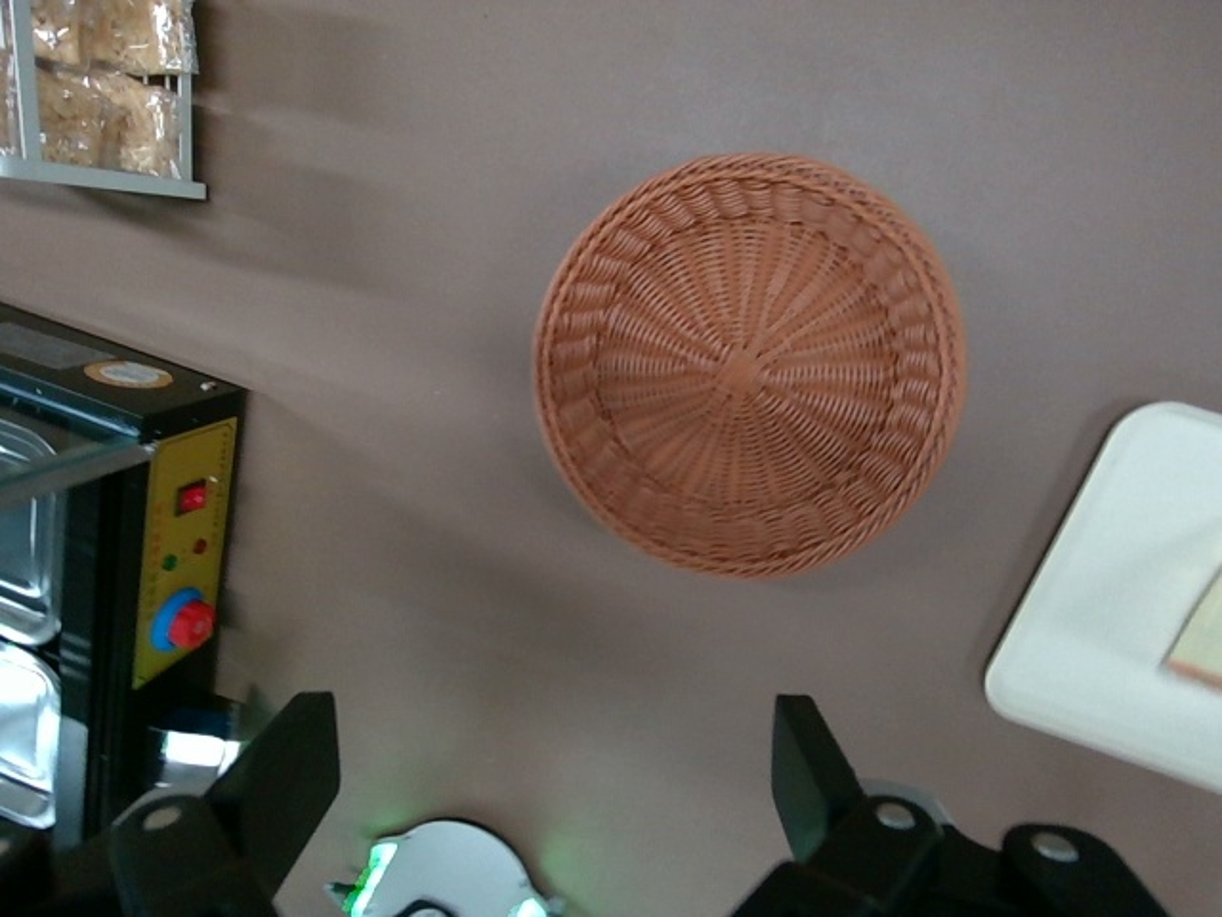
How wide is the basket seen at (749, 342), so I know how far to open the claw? Just about 289 mm.
